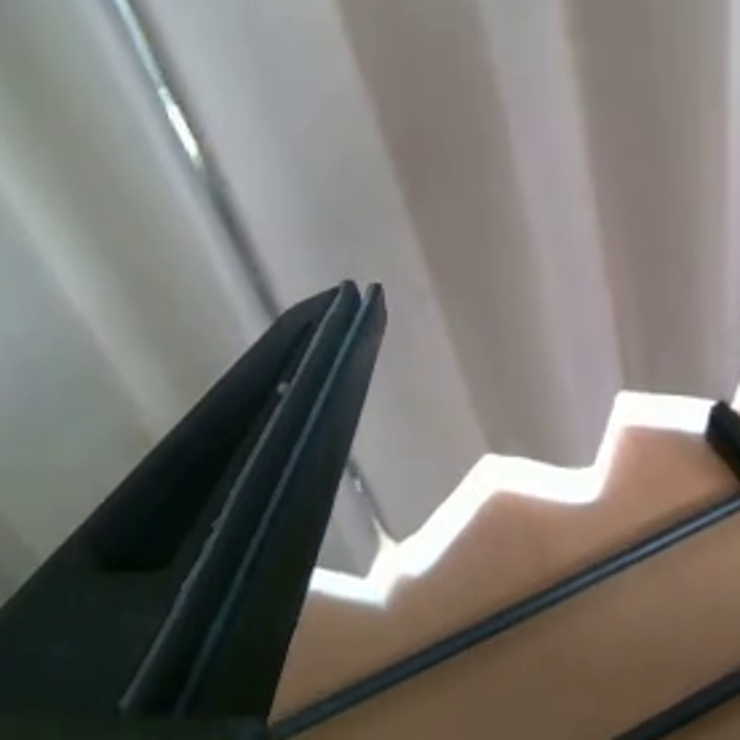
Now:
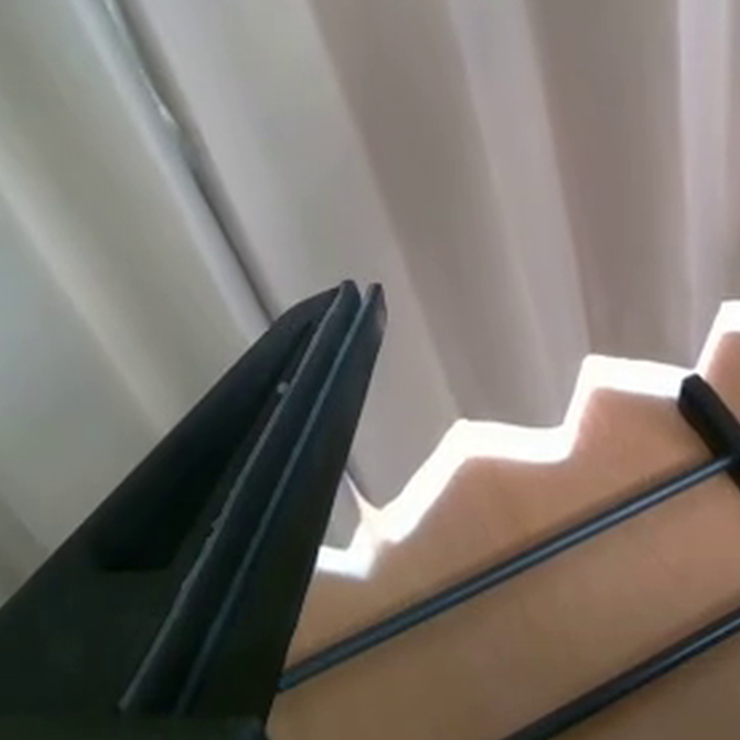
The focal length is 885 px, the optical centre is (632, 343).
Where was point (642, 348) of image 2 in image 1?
[677, 383]
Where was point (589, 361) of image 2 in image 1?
[621, 398]
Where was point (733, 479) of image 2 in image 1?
out of view
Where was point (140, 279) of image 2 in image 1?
[160, 310]
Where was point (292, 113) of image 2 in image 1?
[320, 141]
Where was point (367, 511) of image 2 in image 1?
[386, 544]
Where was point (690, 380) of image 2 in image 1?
[718, 409]
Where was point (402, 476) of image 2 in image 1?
[424, 510]
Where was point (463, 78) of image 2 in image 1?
[497, 105]
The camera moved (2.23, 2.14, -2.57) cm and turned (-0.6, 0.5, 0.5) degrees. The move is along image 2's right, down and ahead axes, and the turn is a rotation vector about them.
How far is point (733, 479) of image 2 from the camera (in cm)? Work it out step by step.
Same point in image 1: out of view, so can't triangulate
Estimated depth ≈ 97.4 cm
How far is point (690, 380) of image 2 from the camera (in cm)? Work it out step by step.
Same point in image 1: (718, 409)
Lens distortion: small
With the camera's turn undone = (718, 409) rotated by (0.6, -0.5, -0.5) degrees = (711, 399)
Disparity in x = 711 - 690 = 21 px
Pixels from centre = 711 - 632 = 79 px
Depth = (focal length · move right - pixels from centre · move ahead) / disparity = (885 · 2.23 - 79 · (-2.57)) / 21 = (1973.55 - (-203.03)) / 21 = 2176.58 / 21 = 103.6 cm
